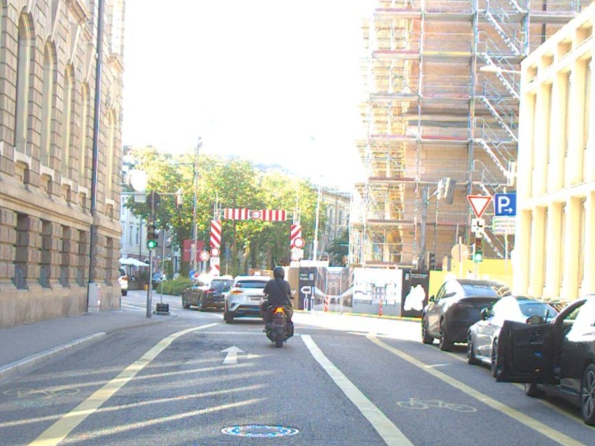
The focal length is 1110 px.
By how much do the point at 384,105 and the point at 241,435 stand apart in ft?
159

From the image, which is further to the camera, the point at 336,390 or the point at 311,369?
the point at 311,369

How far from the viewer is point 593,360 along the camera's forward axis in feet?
43.4

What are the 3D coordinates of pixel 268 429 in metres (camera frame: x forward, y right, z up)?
(11.11, -0.30, -2.00)

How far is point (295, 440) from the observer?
10308 millimetres

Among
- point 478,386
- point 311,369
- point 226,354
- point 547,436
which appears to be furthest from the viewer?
point 226,354

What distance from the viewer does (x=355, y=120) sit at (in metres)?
59.2

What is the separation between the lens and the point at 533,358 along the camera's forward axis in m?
14.8

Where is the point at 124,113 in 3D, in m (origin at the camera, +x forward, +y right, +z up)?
(46.27, -7.25, 4.34)

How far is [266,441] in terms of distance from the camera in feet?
33.4

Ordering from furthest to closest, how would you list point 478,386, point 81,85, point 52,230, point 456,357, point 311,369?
point 81,85, point 52,230, point 456,357, point 311,369, point 478,386

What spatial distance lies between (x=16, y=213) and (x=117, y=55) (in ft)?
60.8

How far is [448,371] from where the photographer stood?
770 inches

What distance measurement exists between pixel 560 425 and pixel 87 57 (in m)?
27.7

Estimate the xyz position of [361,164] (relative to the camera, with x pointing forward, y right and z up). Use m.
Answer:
(66.67, 3.82, 3.32)

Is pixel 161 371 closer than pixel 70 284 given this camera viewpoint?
Yes

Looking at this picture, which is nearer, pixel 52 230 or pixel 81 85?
pixel 52 230

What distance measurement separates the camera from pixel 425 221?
57.0 meters

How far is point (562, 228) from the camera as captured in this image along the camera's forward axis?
3339cm

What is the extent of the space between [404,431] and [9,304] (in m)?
16.4

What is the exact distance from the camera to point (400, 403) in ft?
45.4

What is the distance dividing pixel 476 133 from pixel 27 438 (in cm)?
4859

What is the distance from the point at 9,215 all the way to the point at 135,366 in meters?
8.57
